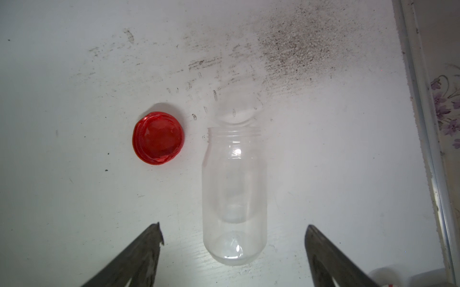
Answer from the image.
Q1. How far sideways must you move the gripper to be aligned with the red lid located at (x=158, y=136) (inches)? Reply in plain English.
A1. The side offset from the fingertips to the red lid located at (x=158, y=136) works out to 3.9in left.

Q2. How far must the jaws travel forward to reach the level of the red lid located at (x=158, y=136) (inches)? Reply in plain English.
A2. In the gripper's forward direction, the gap from the tips to the red lid located at (x=158, y=136) measures 5.3in.

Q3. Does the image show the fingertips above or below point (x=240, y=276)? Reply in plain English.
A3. In the image, the fingertips are above point (x=240, y=276).

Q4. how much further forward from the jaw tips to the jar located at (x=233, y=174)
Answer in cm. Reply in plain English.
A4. Along the tool axis, the jar located at (x=233, y=174) sits beyond the tool tip by 11.8cm.

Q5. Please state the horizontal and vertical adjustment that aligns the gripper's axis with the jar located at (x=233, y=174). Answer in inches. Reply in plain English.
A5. The sideways and vertical offset from the gripper's axis to the jar located at (x=233, y=174) is 0.1in right and 1.9in down.

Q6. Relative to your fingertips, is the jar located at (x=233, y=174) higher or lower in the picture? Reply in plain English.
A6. The jar located at (x=233, y=174) is higher in the picture.

